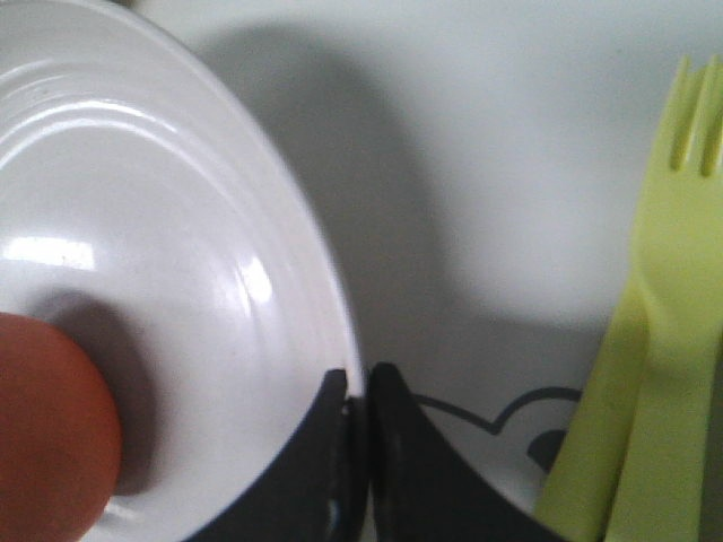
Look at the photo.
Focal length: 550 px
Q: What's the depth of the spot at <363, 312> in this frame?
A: about 16.3 centimeters
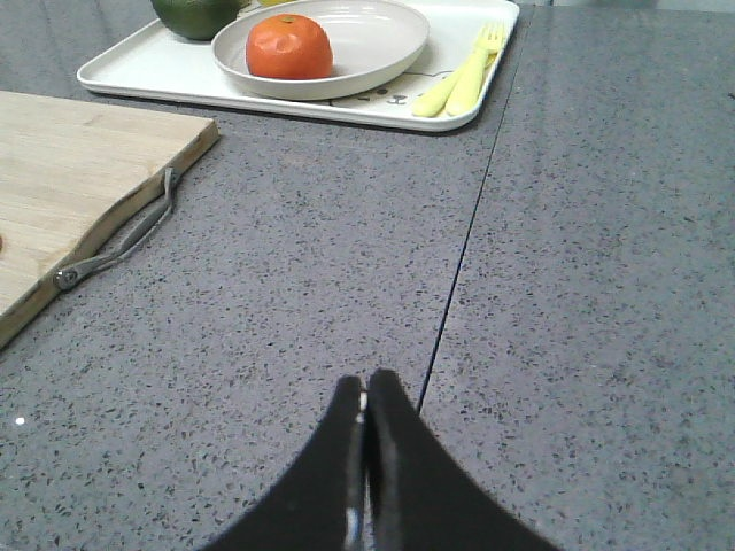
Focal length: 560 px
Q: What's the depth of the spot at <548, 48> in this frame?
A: about 53.8 centimeters
